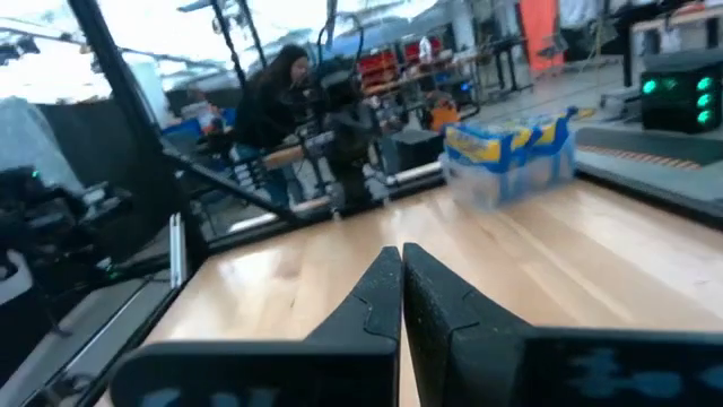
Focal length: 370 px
How far is the surface at (655, 305) from where the picture was taken, in mm? Reply in plain English. -> The scene depth at the surface at (655, 305) is 312 mm.
How far is the table located at (260, 288) from where the picture was taken, in mm? Reply in plain English. -> The scene depth at the table located at (260, 288) is 567 mm.
How far is the surface at (620, 45) from where the picture was taken, in mm? Reply in plain English. -> The scene depth at the surface at (620, 45) is 3648 mm.
How far is the surface at (672, 303) from where the picture was taken, in mm? Reply in plain English. -> The scene depth at the surface at (672, 303) is 310 mm.
